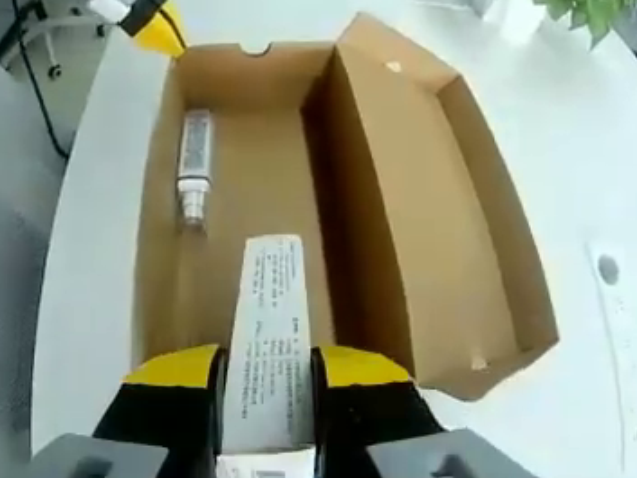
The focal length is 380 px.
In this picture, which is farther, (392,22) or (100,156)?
(392,22)

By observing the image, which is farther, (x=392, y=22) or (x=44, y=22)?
(x=44, y=22)

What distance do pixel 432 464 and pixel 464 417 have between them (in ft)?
0.88

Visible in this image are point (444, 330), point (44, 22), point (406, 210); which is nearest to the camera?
point (444, 330)

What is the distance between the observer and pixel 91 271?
284 millimetres

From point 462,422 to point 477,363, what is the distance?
73 mm

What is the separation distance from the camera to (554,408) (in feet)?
0.94

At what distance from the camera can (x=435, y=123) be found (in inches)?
14.81

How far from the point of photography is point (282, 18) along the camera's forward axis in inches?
18.25

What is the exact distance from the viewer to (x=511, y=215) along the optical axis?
32.1 centimetres

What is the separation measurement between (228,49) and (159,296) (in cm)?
21.9

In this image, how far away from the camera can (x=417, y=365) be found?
0.21 m

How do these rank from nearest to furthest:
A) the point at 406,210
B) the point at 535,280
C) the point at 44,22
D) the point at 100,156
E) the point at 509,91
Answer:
the point at 406,210 < the point at 535,280 < the point at 100,156 < the point at 509,91 < the point at 44,22

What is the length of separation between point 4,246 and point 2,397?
5.24 inches

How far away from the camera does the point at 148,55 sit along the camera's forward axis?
0.40 metres

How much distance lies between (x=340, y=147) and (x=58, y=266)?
274 millimetres

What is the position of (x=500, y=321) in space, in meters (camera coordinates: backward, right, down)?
(-0.299, 0.158, 0.076)

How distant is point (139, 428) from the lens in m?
0.07

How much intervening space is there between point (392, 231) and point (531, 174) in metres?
0.27

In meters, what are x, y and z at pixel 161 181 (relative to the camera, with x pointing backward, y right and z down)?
(-0.260, -0.115, -0.041)

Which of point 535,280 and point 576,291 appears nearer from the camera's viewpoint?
point 535,280

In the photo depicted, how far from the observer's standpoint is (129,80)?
0.38m

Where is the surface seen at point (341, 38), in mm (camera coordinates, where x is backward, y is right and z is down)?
(-317, 26, -183)
